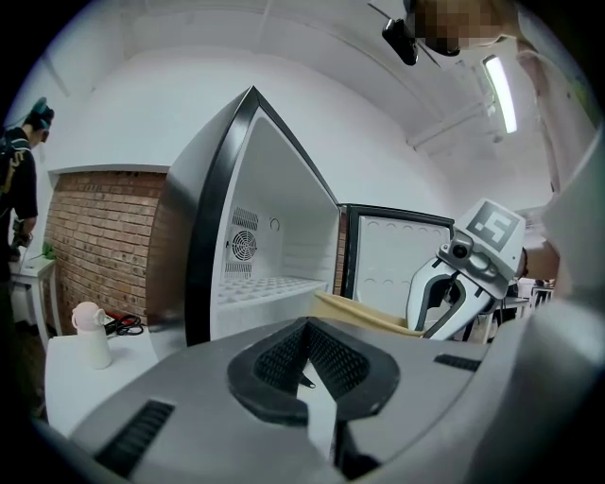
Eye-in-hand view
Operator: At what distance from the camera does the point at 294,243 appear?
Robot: about 50.1 cm
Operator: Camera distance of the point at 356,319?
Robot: about 15.4 cm
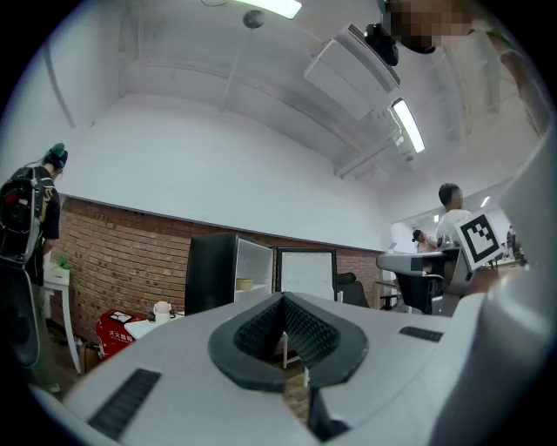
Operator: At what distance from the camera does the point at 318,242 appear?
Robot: about 169.6 cm
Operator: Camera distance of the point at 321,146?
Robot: about 218.1 cm
